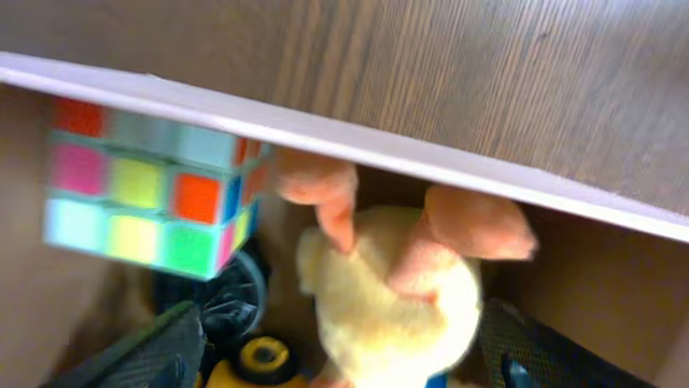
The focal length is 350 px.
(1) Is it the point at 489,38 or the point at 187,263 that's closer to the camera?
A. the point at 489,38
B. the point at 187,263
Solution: B.
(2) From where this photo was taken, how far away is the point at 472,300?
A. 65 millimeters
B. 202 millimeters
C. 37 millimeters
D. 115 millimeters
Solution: D.
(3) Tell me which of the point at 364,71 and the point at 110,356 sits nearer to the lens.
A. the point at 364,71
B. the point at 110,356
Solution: B.
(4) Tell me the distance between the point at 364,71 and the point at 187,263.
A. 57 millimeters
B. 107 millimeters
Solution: B.
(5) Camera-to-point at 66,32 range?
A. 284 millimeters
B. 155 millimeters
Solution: B.
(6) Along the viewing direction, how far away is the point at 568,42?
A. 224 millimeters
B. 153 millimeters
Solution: B.
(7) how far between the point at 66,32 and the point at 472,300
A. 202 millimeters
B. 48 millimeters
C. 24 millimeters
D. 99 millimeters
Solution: A.
